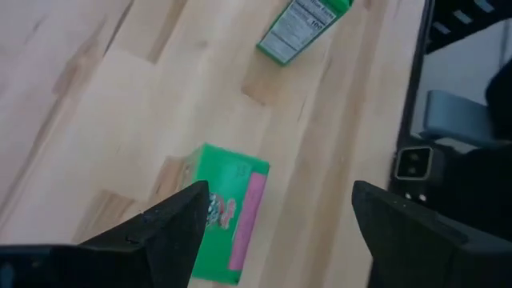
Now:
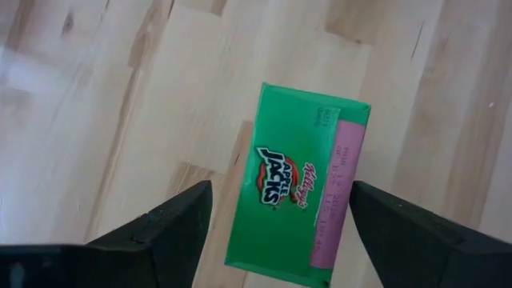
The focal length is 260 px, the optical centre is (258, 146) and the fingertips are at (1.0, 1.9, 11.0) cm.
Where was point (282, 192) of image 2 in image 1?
[213, 218]
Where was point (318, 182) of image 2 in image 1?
[236, 212]
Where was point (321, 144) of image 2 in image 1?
[239, 187]
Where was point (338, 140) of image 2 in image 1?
[249, 185]
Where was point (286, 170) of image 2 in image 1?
[215, 204]
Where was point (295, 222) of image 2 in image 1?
[219, 238]
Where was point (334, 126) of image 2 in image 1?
[248, 176]
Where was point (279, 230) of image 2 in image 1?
[209, 244]
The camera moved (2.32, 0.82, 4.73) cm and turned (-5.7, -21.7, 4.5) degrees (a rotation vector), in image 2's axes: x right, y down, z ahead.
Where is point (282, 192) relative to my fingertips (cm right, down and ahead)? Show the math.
In image 1: (213, 218)
Lens distortion: small
With the camera's turn undone = (213, 218) rotated by (5.7, 21.7, -4.5) degrees = (317, 191)
Disparity in x = 317 - 282 = 35 px
Pixels from centre = 317 - 258 = 59 px
Depth = (focal length × move right - pixels from centre × move ahead) / disparity = (260 × 2.32 - 59 × 4.73) / 35 = (603.2 - 279.07) / 35 = 324.13 / 35 = 9.3 cm
Right of the camera = (x - centre x) × depth / focal length = (282 - 258) × 9.3 / 260 = 0.9 cm
Down from the camera = (y - centre y) × depth / focal length = (192 - 146) × 9.3 / 260 = 1.6 cm
Offset = (right, down, depth) - fingertips = (0.9, 1.6, 9.3) - (1.0, 1.9, 11.0) = (-0.1, -0.3, -1.7) cm
Would the fingertips close on that exact spot? yes
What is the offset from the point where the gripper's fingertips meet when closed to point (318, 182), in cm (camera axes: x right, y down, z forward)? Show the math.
In image 1: (236, 212)
Lens distortion: small
With the camera's turn undone = (236, 212) rotated by (5.7, 21.7, -4.5) degrees = (341, 185)
Disparity in x = 341 - 318 = 23 px
Pixels from centre = 341 - 258 = 83 px
Depth = (focal length × move right - pixels from centre × move ahead) / disparity = (260 × 2.32 - 83 × 4.73) / 23 = (603.2 - 392.59) / 23 = 210.61 / 23 = 9.2 cm
Right of the camera = (x - centre x) × depth / focal length = (318 - 258) × 9.2 / 260 = 2.1 cm
Down from the camera = (y - centre y) × depth / focal length = (182 - 146) × 9.2 / 260 = 1.3 cm
Offset = (right, down, depth) - fingertips = (2.1, 1.3, 9.2) - (1.0, 1.9, 11.0) = (1.1, -0.6, -1.8) cm
Would the fingertips close on that exact spot? maybe
